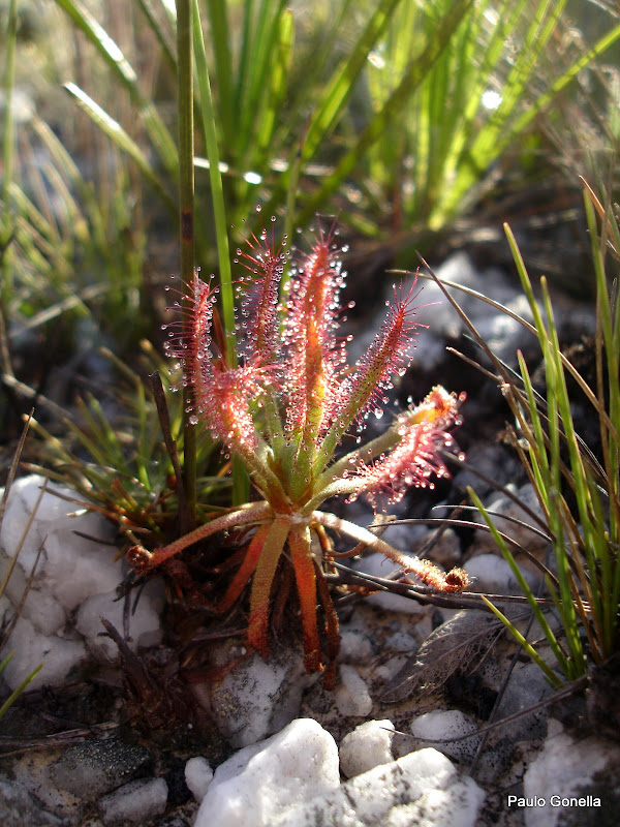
Operator: is the white quartz rock located at 115,616 closer than 500 mm to the camera
Robot: yep
Operator: the green grass blade located at 521,581 or the carnivorous plant rosette nearer to camera
Robot: The nearer one is the green grass blade.
Operator: Need depth of the small white pebble located at 446,731 from the camera.
Robot: I'd estimate 193 mm.
Operator: Say the depth of the red tentacle-covered leaf located at 314,341.
Robot: Somewhere near 194 mm.
Operator: Where along the depth axis is the point at 323,122, counting from the camera?
Robot: The depth is 267 mm.
Operator: In this picture, how far from the camera is the point at 278,482?
Robot: The point at 278,482 sits about 199 mm away.
Operator: How far back from the lens is the point at 26,574?
Robot: Approximately 214 mm.
Operator: what is distance of the point at 71,546 to the camera
Robot: About 218 mm from the camera.
